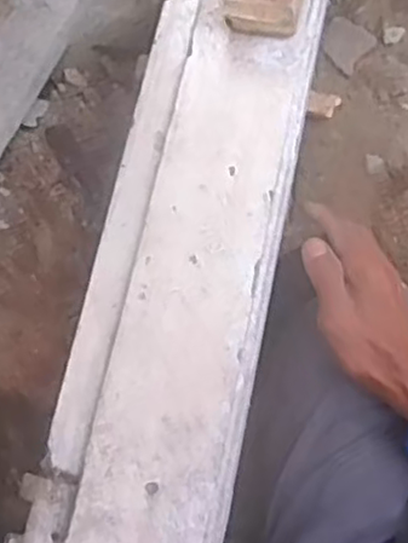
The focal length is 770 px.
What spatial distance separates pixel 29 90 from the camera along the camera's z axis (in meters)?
0.706

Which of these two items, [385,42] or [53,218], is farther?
[385,42]

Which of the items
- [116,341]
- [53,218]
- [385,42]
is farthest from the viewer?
[385,42]

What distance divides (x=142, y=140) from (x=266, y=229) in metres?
0.126

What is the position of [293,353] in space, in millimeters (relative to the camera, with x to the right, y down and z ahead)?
(86, 80, 735)

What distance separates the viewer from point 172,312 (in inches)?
21.91

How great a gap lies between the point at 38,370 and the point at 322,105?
389 millimetres

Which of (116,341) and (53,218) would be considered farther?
(53,218)

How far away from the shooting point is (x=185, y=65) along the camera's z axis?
2.072 ft

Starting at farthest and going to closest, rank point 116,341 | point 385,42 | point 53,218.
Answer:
point 385,42, point 53,218, point 116,341

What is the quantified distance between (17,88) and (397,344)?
0.402m

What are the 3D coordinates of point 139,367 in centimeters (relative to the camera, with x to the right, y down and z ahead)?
(-4.6, 6.9, 54.7)

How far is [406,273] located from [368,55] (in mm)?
239

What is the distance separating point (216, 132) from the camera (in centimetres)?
60.8

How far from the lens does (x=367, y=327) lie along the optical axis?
58.8cm

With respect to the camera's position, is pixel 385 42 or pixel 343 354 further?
pixel 385 42

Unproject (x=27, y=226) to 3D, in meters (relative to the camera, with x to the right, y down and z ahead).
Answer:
(-0.173, -0.043, 0.747)

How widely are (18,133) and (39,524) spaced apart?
0.392 m

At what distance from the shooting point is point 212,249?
57.4 centimetres

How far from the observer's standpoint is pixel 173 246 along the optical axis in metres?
0.577

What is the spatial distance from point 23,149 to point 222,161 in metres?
0.248

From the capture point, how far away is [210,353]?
0.545 meters

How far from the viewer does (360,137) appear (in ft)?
2.664
